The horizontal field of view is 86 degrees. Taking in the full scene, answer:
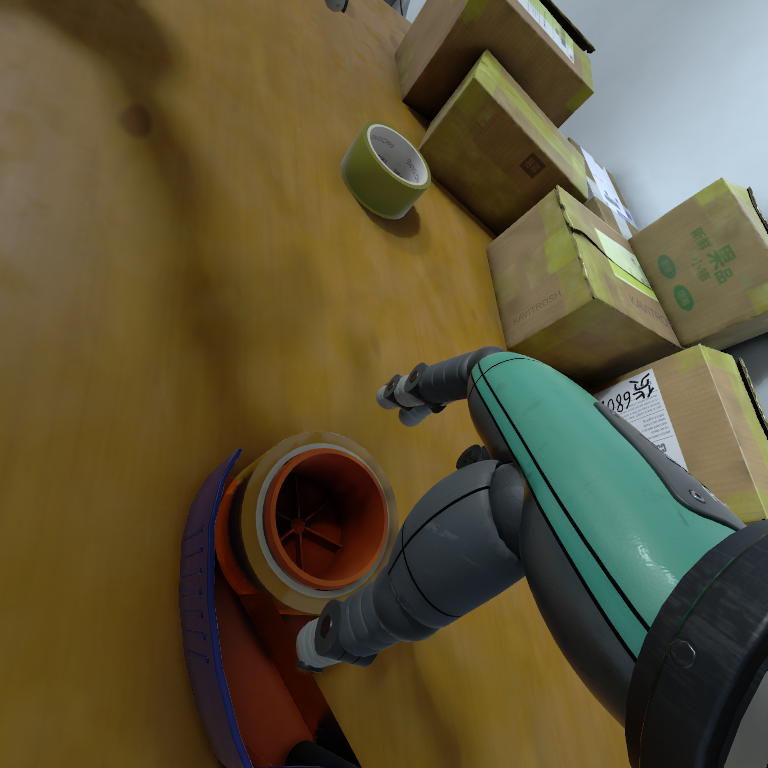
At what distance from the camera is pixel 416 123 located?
0.619 meters

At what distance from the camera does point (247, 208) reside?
0.356 meters

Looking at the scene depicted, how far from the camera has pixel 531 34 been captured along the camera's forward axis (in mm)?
554

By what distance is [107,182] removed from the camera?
0.290 m

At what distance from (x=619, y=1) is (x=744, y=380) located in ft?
2.600

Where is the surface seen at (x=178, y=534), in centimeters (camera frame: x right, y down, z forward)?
(-11.6, 8.5, 22.9)

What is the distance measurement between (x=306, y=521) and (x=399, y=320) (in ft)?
0.730

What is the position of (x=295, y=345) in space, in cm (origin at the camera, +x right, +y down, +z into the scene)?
(-7.1, -3.1, 32.6)

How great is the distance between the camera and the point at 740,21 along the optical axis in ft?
2.005

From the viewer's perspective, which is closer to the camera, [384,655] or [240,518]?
[240,518]

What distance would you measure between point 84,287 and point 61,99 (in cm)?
16.0

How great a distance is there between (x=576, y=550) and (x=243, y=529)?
168 mm

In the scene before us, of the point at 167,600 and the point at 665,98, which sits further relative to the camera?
the point at 665,98

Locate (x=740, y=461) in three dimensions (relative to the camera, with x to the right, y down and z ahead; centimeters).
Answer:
(34.0, 7.4, 38.8)

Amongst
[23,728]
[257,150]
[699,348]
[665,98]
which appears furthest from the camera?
[665,98]

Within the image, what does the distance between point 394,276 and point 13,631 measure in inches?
15.09

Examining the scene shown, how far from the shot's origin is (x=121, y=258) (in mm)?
273

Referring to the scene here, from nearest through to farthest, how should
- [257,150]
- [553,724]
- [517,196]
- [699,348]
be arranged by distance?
[553,724], [257,150], [699,348], [517,196]

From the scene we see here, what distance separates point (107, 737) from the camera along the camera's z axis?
0.182 metres

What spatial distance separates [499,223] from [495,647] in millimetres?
536

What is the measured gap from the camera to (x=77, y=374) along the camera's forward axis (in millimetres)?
232

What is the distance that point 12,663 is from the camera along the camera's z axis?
6.89 inches

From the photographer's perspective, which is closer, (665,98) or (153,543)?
(153,543)
